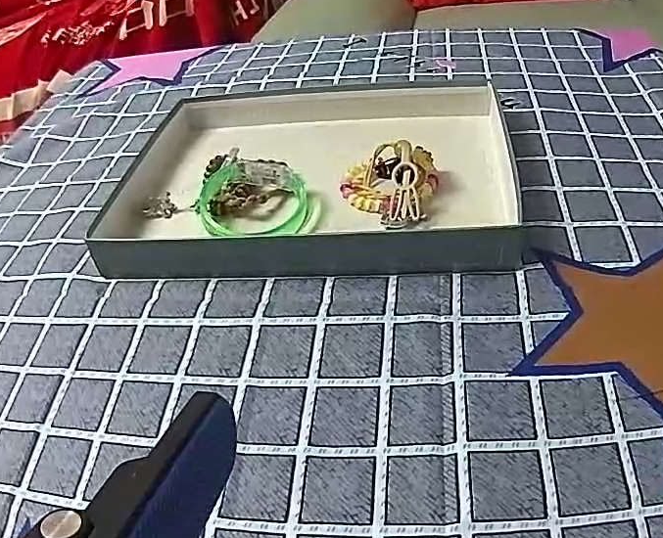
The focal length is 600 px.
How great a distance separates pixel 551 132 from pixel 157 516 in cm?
47.5

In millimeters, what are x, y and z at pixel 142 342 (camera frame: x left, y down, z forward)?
(119, 46, 361)

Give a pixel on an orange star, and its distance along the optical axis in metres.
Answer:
(636, 325), 0.312 metres

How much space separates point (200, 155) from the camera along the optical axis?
52.0cm

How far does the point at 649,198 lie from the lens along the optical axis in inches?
15.66

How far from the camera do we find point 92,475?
292mm

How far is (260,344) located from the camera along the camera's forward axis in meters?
0.35

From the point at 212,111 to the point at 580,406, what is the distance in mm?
418

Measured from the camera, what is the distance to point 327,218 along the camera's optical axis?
42.2 cm

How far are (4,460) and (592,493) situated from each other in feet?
1.04

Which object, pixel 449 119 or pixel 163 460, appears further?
pixel 449 119

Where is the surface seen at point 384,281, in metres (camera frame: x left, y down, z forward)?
(-0.032, 0.008, 0.370)

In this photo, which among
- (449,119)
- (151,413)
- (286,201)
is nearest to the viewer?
(151,413)

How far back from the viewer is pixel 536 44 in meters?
0.63

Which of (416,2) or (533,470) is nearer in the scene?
(533,470)

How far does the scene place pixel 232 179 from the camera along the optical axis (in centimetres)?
43.9

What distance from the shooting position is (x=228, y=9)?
1.06 m

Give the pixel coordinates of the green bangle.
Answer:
(260, 202)

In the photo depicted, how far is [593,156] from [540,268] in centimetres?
15.1
